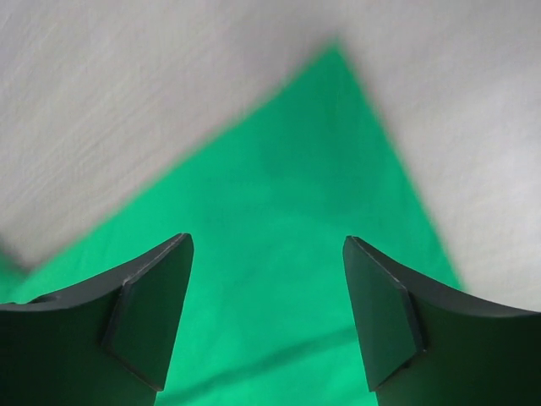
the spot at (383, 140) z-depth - 203mm
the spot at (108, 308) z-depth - 76mm
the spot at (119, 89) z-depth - 257mm
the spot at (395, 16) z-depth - 184mm
